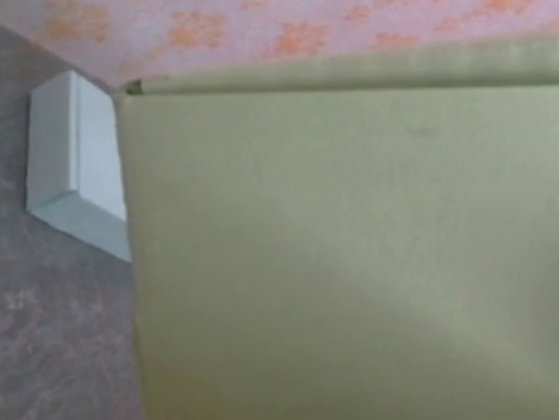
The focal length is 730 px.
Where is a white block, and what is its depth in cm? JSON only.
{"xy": [74, 169], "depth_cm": 48.7}
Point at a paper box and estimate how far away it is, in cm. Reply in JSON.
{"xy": [387, 247], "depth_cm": 5.8}
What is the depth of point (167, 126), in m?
0.055
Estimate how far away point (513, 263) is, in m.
0.058
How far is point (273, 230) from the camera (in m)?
0.057
